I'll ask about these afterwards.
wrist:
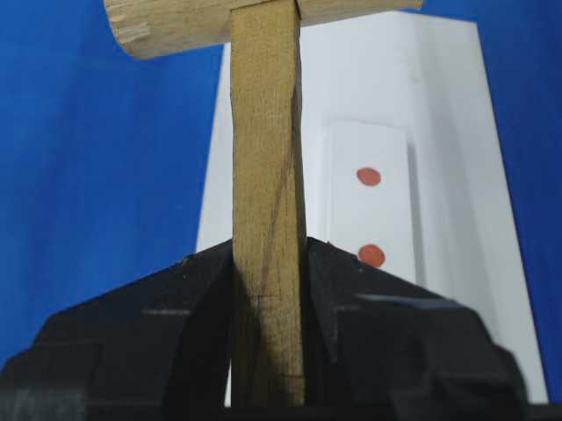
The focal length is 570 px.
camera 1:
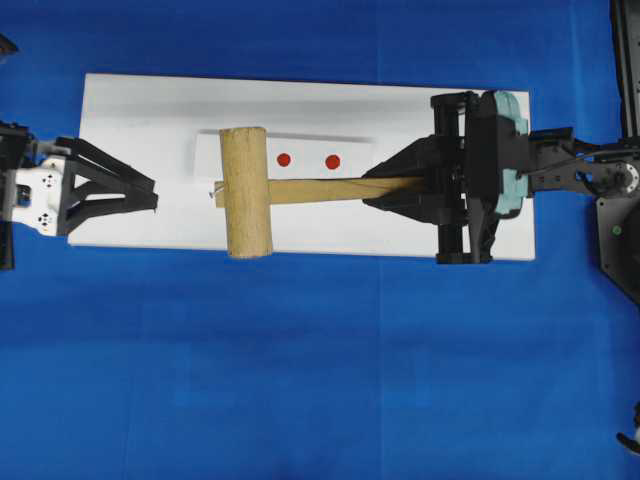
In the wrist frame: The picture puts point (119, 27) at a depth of 156 millimeters.
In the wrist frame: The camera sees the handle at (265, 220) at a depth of 133 millimeters.
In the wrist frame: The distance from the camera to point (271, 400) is 123 millimeters.
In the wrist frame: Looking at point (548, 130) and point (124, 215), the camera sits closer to point (124, 215).
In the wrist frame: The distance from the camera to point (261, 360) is 126 millimeters.
